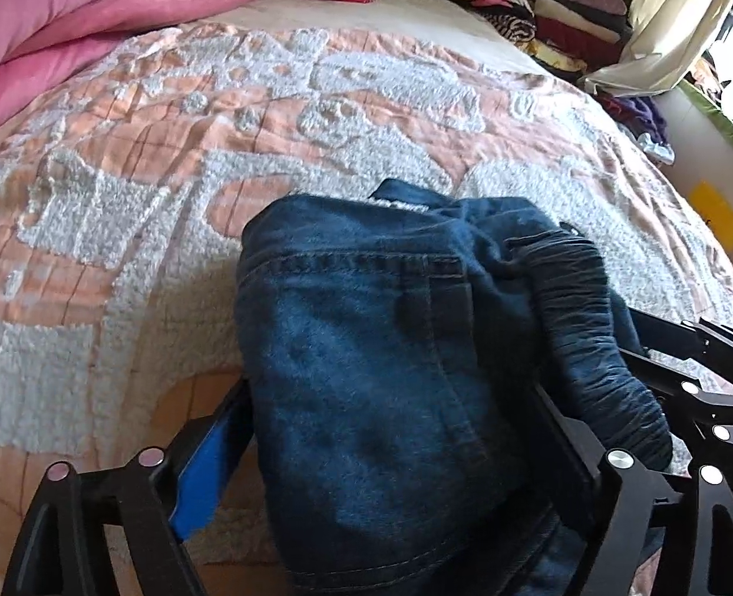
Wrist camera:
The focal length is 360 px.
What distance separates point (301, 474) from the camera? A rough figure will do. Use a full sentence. In camera coordinates, point (301, 474) has a depth of 85 millimetres.
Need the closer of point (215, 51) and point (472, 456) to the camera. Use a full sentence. Between point (215, 51) and point (472, 456), the one more in the foreground is point (472, 456).
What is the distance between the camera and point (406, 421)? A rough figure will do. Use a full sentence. From the look of it, point (406, 421) is 97 millimetres from the camera.
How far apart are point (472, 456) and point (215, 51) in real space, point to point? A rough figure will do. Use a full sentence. The segment joining point (472, 456) and point (215, 51) has a length of 433 millimetres.
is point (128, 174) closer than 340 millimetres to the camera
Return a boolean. True
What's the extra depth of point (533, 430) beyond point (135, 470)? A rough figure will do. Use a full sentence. Subtracting the depth of point (135, 470) from that of point (533, 430) gives 26 millimetres.
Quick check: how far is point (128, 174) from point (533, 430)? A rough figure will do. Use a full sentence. The 3D distance between point (128, 174) and point (533, 430) comes to 250 millimetres.
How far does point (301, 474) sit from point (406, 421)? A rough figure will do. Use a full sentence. The distance separating point (406, 421) and point (301, 474) is roughly 32 millimetres.
